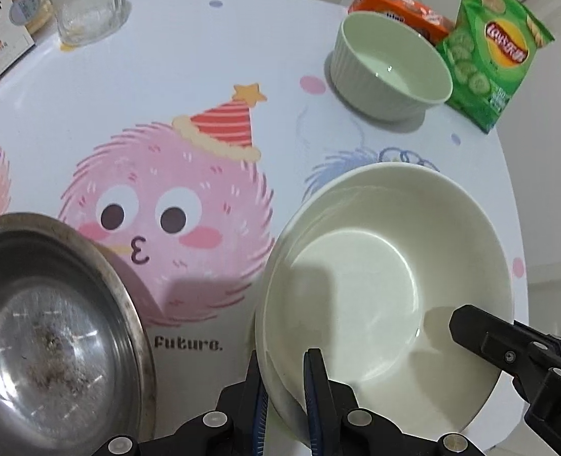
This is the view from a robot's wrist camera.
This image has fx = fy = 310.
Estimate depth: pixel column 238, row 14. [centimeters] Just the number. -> 28.9
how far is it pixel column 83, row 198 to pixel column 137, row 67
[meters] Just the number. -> 0.135
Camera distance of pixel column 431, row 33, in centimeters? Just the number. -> 30.4
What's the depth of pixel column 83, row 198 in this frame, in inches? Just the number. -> 8.0
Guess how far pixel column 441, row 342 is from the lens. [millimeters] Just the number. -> 137
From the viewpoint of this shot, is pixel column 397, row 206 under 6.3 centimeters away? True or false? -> false
